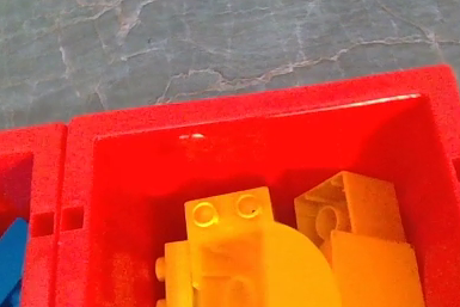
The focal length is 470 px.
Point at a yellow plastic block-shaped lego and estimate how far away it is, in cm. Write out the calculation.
Location: (354, 203)
Opposite edges: (295, 210), (397, 205)
Size in the image = √((397 - 295)² + (210 - 205)²) = 102 px
Actual size ≈ 4.1 cm
Depth = focal length · actual size / size in the image = 470 · 4.1 / 102 = 18.9 cm
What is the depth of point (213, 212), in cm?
16.8
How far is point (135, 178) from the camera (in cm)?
16.3
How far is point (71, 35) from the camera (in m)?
0.267
